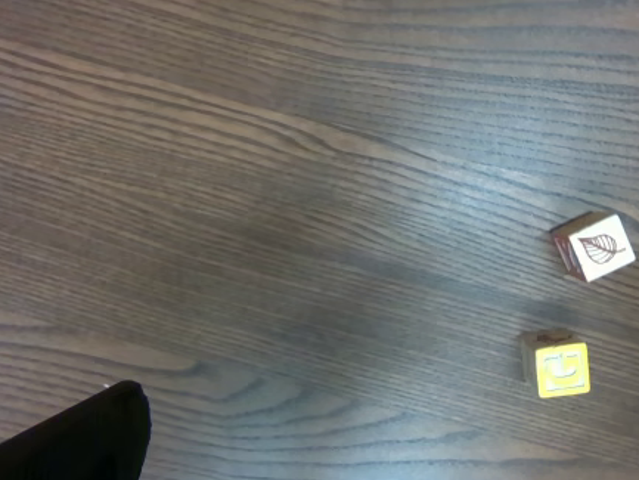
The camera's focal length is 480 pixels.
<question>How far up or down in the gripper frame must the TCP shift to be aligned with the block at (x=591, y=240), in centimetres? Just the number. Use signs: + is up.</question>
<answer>-4.5</answer>
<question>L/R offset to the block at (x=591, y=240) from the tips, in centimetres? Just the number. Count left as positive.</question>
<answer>-11.1</answer>
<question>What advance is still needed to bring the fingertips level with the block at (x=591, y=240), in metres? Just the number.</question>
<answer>0.169</answer>
